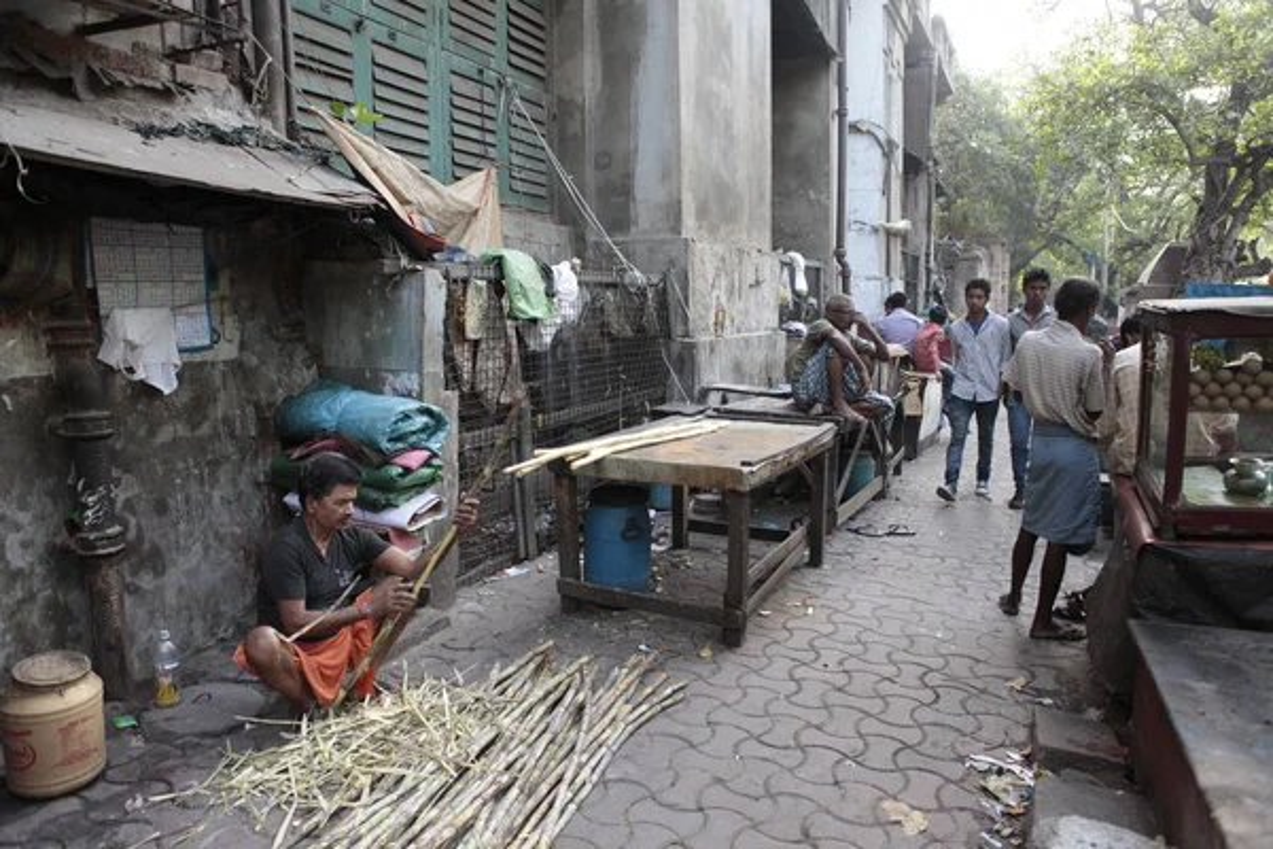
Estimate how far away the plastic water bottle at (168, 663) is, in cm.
435.9
